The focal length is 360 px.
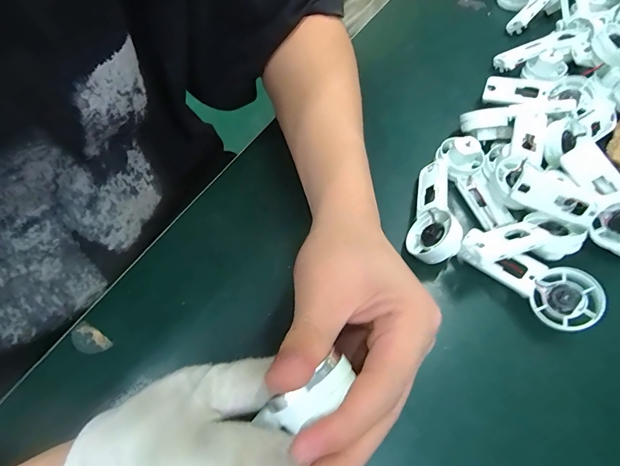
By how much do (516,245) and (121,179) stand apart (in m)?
0.315

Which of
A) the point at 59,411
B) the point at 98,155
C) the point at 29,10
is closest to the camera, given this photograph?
the point at 29,10

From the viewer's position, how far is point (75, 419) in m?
0.228

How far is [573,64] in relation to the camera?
1.207 feet

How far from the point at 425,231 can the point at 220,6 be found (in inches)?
8.66

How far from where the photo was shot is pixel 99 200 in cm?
29.6

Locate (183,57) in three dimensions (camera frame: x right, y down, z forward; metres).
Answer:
(-0.097, -0.134, 0.277)

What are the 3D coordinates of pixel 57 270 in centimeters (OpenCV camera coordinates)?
(-19.6, 2.9, 28.2)

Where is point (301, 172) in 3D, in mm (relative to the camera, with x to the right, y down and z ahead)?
(-7, -47, 282)

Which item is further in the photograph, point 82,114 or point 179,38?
point 179,38

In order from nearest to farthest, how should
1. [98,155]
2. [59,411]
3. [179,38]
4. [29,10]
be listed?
[29,10] → [59,411] → [179,38] → [98,155]

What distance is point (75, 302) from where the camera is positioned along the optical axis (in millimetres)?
292

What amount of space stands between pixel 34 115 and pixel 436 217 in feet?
0.880

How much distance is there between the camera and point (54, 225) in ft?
0.901

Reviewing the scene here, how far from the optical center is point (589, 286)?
235mm

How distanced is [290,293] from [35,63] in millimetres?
202

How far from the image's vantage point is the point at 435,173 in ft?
0.979

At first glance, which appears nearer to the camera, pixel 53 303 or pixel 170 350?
pixel 170 350

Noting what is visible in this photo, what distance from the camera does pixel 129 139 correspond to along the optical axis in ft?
1.021

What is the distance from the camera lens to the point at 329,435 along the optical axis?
138 millimetres

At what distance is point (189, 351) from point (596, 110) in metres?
0.420

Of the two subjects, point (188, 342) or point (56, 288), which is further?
point (56, 288)

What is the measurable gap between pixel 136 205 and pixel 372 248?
0.233m
